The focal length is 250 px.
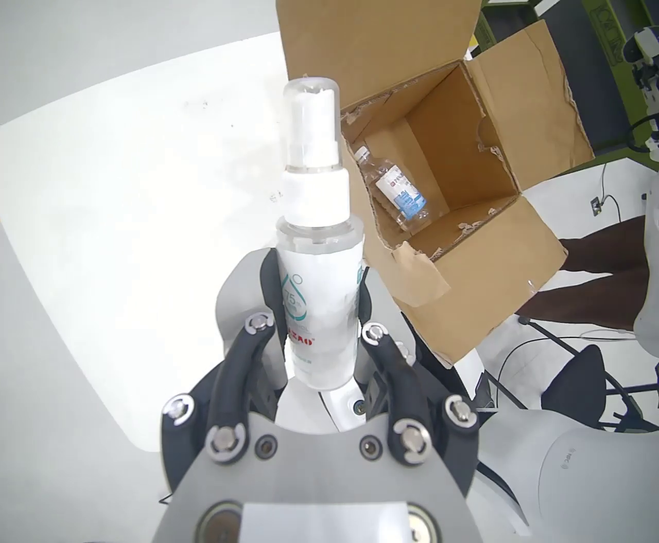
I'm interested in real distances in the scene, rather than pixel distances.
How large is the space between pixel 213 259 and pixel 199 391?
0.378 metres

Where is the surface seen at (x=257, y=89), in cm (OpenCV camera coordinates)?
(-11.5, -33.4, 42.9)

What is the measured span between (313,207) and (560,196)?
7.377 ft

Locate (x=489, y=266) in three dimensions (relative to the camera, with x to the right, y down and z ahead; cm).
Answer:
(23.9, -1.1, 34.4)

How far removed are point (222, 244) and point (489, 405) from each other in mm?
1118

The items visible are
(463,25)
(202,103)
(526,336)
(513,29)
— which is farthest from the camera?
(526,336)

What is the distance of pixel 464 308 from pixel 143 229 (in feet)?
1.632

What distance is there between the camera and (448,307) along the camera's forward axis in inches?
12.73

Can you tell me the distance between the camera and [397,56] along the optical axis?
28.9cm

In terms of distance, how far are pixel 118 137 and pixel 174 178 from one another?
0.346ft

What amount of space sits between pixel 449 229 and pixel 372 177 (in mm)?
165

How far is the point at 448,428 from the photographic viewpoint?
2.53 inches

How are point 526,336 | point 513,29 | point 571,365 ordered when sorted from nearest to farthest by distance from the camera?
point 513,29, point 571,365, point 526,336

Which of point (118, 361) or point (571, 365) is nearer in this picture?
point (118, 361)

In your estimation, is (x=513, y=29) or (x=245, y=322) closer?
(x=245, y=322)

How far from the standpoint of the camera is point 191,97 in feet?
1.313

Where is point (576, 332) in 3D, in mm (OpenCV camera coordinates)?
(1709, 393, 1529)

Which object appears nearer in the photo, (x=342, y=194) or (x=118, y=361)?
(x=342, y=194)

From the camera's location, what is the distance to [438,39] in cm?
30.3

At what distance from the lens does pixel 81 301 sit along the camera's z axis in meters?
0.365

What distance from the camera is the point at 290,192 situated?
9.2 centimetres

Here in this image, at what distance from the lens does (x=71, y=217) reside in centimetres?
35.8

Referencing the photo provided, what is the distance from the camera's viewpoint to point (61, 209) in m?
0.354
